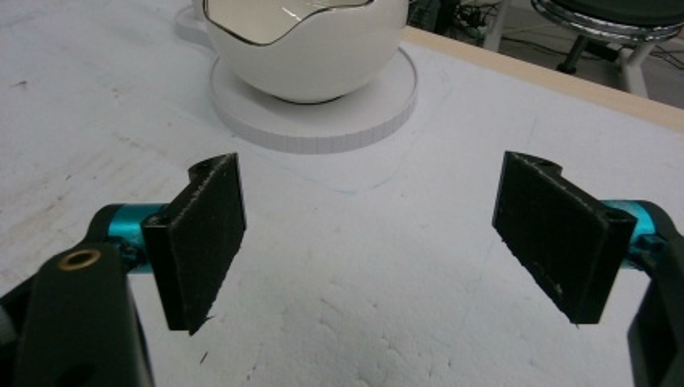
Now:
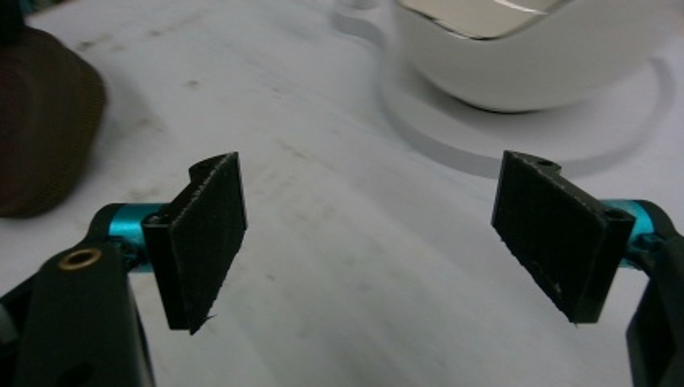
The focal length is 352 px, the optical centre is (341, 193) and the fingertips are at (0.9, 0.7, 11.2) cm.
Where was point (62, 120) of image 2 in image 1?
out of view
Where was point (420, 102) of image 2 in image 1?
[242, 98]
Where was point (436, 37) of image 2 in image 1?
[233, 43]
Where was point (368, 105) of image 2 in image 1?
[201, 102]
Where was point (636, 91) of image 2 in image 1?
[397, 73]
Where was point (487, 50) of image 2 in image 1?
[268, 53]
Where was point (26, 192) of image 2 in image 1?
out of view
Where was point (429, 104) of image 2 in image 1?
[250, 99]
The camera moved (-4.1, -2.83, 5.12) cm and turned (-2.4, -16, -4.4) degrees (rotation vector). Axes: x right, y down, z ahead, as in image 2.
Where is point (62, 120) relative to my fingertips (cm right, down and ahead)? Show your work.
Same point in image 1: out of view, so can't triangulate
Depth by eye: about 19.1 cm
Right of the camera: about -15.3 cm
Down from the camera: about -4.0 cm
Offset = (right, down, depth) - fingertips = (-15.3, -4.0, 19.1) - (0.9, 0.7, 11.2) = (-16.2, -4.7, 7.9) cm
Would closing now pinch that exact spot? no
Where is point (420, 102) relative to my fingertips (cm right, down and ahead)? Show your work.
Same point in image 1: (242, 98)
Lens distortion: small
Without the rotation = (242, 98) rotated by (2.4, 16, 4.4) degrees = (350, 82)
Disparity in x = 350 - 420 = -70 px
Pixels from centre = 350 - 341 = 9 px
Depth = (focal length * move right - pixels from centre * move ahead) / disparity = (352 * (-4.1) - 9 * 5.12) / (-70) = (-1443.2 - 46.08) / (-70) = -1489.28 / (-70) = 21.3 cm
Right of the camera = (x - centre x) * depth / focal length = (420 - 341) * 21.3 / 352 = 4.8 cm
Down from the camera = (y - centre y) * depth / focal length = (102 - 193) * 21.3 / 352 = -5.5 cm
Offset = (right, down, depth) - fingertips = (4.8, -5.5, 21.3) - (0.9, 0.7, 11.2) = (3.9, -6.2, 10.1) cm
Would closing now pinch that exact spot? no
